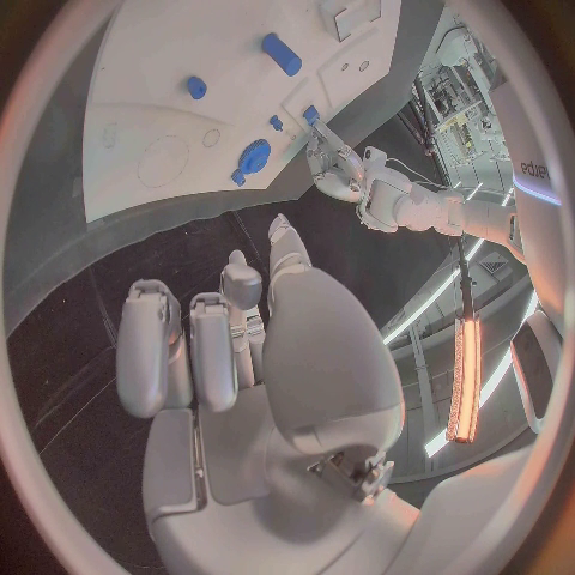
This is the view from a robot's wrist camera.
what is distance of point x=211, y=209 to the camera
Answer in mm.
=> 311 millimetres
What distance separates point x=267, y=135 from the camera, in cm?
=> 22.8 centimetres
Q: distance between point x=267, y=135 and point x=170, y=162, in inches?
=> 6.4 inches
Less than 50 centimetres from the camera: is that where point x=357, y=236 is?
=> no
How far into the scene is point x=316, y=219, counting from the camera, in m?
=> 0.880 metres
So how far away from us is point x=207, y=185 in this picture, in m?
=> 0.237 metres
